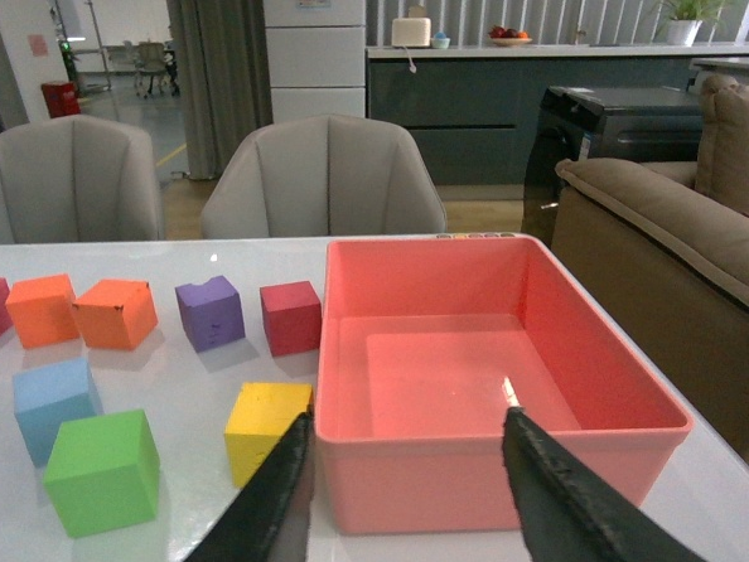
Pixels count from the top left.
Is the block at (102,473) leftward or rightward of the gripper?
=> Left
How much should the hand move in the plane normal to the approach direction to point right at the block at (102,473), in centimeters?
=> Left: 18.0 cm and down: 20.6 cm
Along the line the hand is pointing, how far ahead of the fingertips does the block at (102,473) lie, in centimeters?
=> Approximately 16.9 cm
